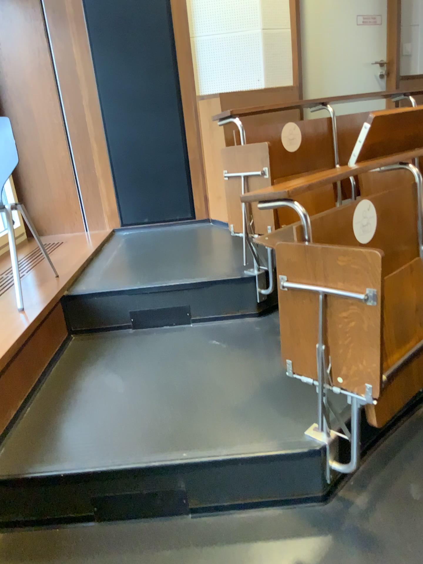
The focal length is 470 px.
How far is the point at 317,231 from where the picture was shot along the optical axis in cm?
141

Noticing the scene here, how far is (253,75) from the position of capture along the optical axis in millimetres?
3217

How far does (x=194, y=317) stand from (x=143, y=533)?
1.10 meters

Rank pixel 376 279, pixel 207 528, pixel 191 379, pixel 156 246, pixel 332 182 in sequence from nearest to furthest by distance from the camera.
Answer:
pixel 376 279 < pixel 207 528 < pixel 191 379 < pixel 332 182 < pixel 156 246

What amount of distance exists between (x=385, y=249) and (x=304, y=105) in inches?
84.9

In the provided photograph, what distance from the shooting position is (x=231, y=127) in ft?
7.18

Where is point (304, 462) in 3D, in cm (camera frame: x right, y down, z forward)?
(29, 58, 146)

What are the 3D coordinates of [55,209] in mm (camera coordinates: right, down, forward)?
(-1159, -496, 3484)

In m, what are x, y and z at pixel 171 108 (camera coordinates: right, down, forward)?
(-0.27, -1.18, 3.28)

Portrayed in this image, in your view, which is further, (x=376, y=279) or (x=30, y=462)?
(x=30, y=462)

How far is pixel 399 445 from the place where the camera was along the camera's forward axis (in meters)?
1.68

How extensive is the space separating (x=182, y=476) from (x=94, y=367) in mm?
738

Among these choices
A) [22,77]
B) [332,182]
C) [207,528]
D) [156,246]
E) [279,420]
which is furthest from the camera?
[22,77]

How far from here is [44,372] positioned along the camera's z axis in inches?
79.2

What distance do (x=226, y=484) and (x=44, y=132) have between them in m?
2.76

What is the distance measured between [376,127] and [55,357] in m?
1.67

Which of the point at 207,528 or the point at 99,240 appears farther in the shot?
the point at 99,240

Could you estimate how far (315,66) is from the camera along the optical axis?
137 inches

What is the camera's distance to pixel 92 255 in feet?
9.59

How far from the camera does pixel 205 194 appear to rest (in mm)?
3393

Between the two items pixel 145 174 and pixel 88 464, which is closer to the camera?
pixel 88 464

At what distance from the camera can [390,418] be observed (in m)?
1.75

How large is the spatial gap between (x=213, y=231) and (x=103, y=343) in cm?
126
